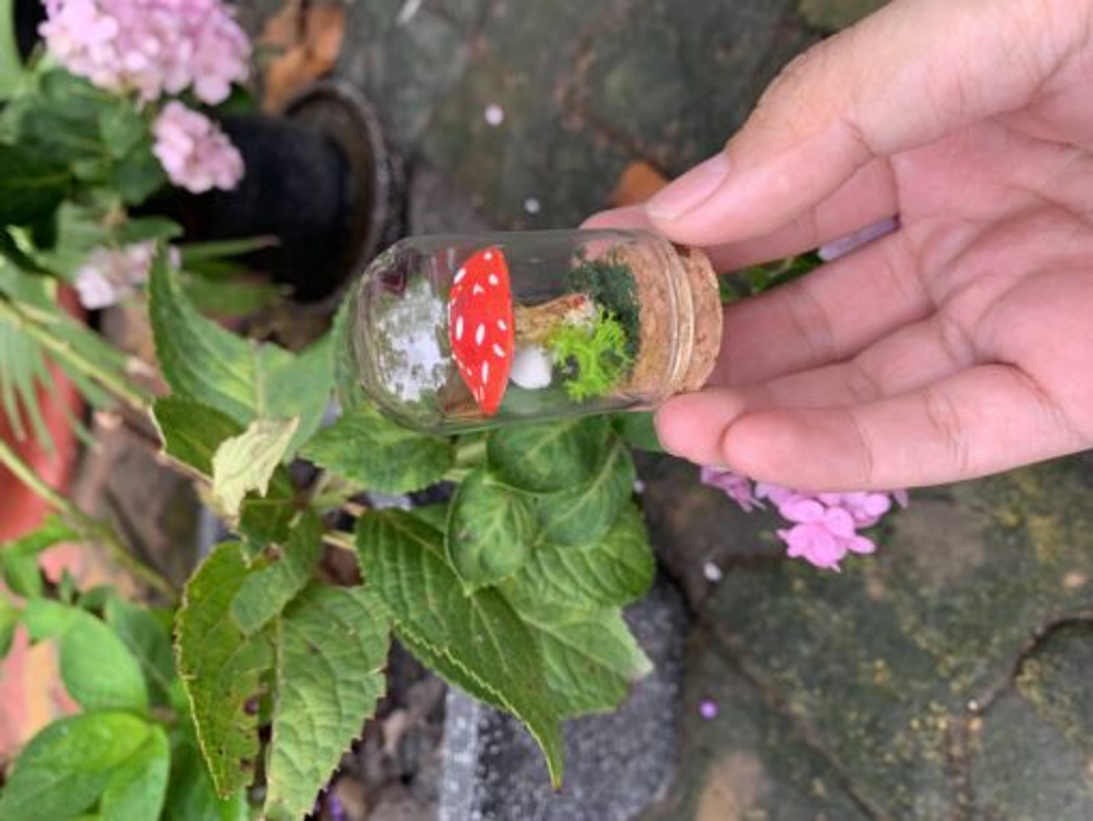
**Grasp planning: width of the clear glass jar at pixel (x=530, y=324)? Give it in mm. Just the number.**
30

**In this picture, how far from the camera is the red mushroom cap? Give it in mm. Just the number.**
267

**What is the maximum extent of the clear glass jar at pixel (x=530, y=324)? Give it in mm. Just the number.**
59

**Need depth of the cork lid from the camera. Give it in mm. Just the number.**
274

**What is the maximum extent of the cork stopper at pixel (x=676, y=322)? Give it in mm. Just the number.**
23

